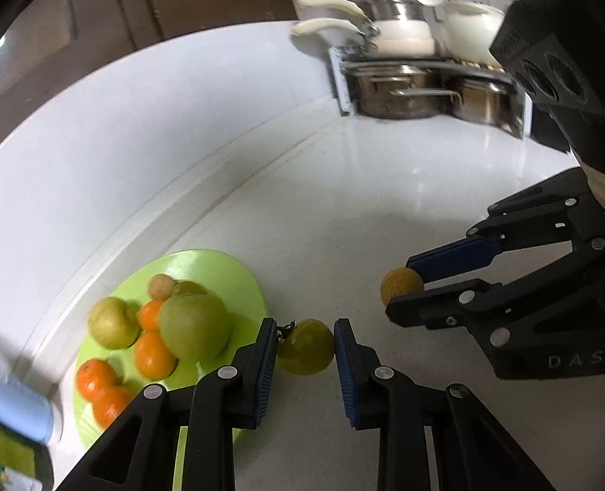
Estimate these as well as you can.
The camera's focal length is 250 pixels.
**Estimate the camera's range to point column 228, row 151.**
0.341 m

**Estimate the camera's range to point column 219, row 113.**
0.312 m

**Estimate the camera's range to point column 305, row 344.**
0.108 m

**Estimate the camera's range to point column 304, row 73.**
0.417 m

**Estimate the camera's range to point column 443, row 314.**
0.093 m

